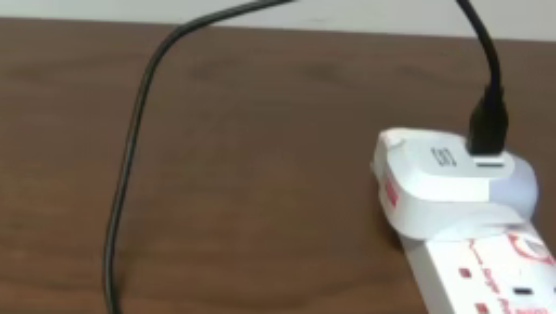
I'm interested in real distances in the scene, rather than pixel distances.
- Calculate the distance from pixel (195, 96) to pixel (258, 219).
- 14.3 cm.
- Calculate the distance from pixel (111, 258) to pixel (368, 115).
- 22.4 cm.
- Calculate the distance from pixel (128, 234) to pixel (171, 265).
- 3.3 cm.
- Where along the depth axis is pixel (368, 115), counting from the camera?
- 49.6 cm.
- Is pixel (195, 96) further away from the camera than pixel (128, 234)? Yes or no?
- Yes.
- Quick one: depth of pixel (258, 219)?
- 39.0 cm.
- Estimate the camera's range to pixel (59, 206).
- 38.0 cm.
